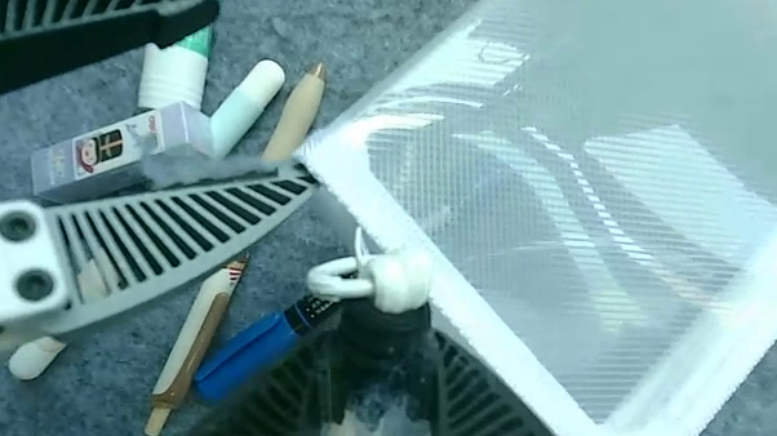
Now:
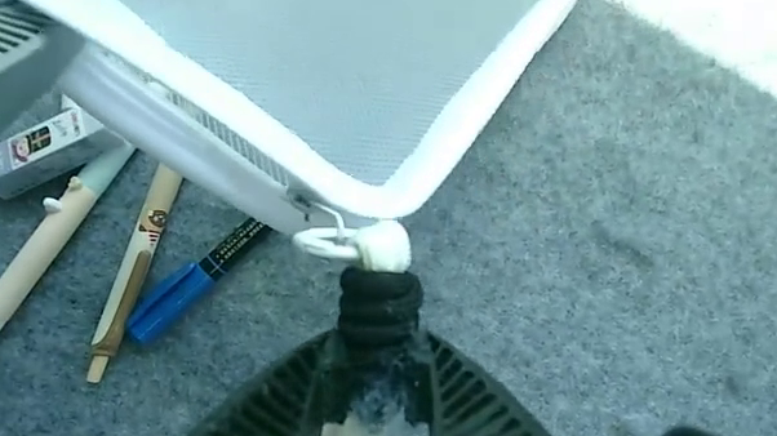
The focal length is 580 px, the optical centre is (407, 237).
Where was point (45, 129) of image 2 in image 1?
[117, 133]
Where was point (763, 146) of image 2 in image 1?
out of view
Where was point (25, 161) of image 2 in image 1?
[90, 172]
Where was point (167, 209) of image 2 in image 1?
hidden
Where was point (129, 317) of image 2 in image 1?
[199, 368]
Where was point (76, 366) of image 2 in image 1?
[134, 410]
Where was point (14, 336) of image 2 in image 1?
[68, 366]
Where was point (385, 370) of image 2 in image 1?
moved
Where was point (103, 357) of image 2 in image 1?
[166, 409]
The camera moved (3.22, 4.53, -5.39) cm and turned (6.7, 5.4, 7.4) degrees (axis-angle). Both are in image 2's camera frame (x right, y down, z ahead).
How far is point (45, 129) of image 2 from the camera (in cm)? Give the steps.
In image 1: (117, 133)
Lens distortion: small
With the camera's turn undone = (117, 133) rotated by (-6.7, -5.4, -7.4) degrees = (41, 241)
Disparity in y = 241 - 129 = 112 px
Pixels from centre = 241 - 237 = 4 px
Depth = (focal length × move down - pixels from centre × move ahead) / disparity = (580 × 4.53 - 4 × (-5.39)) / 112 = (2627.4 - (-21.56)) / 112 = 2648.96 / 112 = 23.7 cm
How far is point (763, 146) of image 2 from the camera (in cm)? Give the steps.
In image 1: out of view, so can't triangulate
Estimated depth ≈ 28.9 cm
